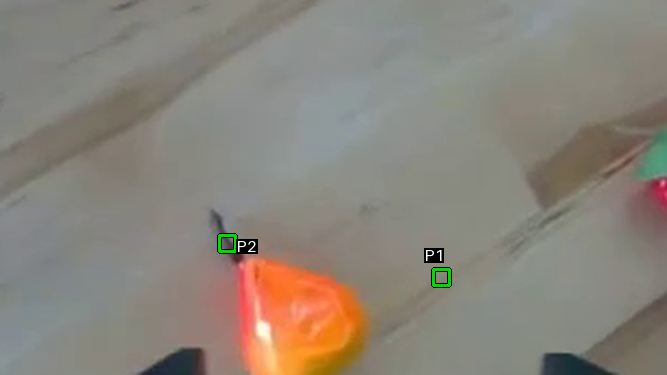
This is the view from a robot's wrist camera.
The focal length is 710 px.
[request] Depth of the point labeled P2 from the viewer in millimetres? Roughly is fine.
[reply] About 184 mm.
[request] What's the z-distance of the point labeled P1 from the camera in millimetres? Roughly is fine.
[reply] About 202 mm.
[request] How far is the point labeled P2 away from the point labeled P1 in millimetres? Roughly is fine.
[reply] About 62 mm.
